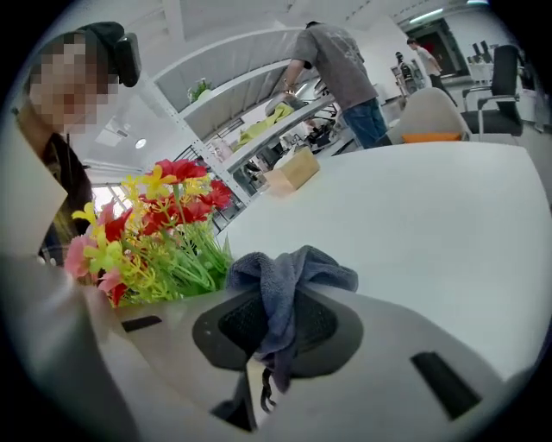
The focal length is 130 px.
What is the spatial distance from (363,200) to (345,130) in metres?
1.538

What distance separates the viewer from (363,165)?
0.255 meters

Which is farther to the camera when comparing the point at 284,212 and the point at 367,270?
the point at 284,212

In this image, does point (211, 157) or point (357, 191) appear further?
point (211, 157)

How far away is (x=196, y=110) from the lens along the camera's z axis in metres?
0.587

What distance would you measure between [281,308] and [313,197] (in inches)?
9.87

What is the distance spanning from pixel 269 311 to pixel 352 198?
0.206 meters

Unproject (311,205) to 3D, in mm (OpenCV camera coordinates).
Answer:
(68, -27, 277)

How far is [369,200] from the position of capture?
0.583ft

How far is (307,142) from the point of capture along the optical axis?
1.212 meters

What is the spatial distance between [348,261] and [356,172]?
0.689 ft

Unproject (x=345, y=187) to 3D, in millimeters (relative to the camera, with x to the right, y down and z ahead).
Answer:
(130, -60, 242)

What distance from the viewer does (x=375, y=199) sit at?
171mm

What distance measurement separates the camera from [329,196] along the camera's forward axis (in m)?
0.256

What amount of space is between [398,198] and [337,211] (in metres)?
0.096

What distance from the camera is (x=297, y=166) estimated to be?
0.372 m

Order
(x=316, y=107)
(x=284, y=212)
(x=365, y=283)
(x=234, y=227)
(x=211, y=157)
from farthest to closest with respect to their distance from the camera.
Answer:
(x=316, y=107), (x=211, y=157), (x=234, y=227), (x=284, y=212), (x=365, y=283)

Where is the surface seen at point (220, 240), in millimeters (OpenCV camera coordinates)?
(-266, 101, 542)

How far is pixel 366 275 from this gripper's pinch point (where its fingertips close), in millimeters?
94

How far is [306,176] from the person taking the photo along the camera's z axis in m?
0.385

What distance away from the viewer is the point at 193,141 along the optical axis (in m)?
0.612

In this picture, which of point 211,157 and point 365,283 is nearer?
point 365,283

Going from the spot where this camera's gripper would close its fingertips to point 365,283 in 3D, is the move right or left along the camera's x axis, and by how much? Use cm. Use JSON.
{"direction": "right", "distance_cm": 9.0}

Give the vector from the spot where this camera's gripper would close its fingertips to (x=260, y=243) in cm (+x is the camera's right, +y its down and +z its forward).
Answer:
(-4.0, 0.8, 19.0)

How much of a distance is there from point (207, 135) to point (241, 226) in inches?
46.50

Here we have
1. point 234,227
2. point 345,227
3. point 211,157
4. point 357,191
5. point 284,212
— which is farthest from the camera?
point 211,157
